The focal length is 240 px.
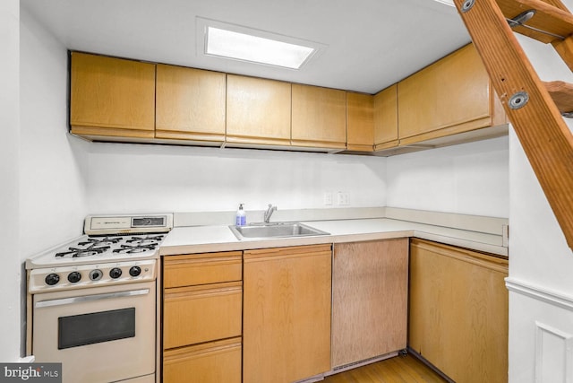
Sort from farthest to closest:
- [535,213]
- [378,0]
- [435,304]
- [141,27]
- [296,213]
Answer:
[296,213] > [435,304] > [141,27] > [378,0] > [535,213]

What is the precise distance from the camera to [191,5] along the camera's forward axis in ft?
3.84

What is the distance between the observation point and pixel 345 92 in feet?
6.92

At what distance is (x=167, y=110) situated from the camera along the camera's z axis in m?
1.66

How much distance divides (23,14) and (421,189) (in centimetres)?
276

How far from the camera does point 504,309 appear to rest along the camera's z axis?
48.7 inches

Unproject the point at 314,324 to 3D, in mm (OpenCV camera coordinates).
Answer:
(182, 857, 1569)

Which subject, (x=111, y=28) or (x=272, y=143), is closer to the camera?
(x=111, y=28)

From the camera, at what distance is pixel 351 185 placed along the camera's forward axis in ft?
7.95

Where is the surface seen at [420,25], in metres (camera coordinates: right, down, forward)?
(0.71, -0.88, 1.29)

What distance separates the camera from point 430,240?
1.67 meters

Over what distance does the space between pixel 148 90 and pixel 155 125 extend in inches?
9.3

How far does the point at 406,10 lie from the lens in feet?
3.89

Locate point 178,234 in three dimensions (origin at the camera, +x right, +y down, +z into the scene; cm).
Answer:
(-72, 29, 163)

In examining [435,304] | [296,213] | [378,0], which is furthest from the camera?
[296,213]

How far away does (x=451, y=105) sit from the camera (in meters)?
1.54

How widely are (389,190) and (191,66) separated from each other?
2.11m

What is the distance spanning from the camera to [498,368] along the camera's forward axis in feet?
4.14

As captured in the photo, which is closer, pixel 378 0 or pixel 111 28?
pixel 378 0

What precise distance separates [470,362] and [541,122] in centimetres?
154

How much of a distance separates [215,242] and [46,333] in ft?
2.77

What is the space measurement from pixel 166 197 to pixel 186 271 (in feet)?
2.62

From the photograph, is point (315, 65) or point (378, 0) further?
point (315, 65)
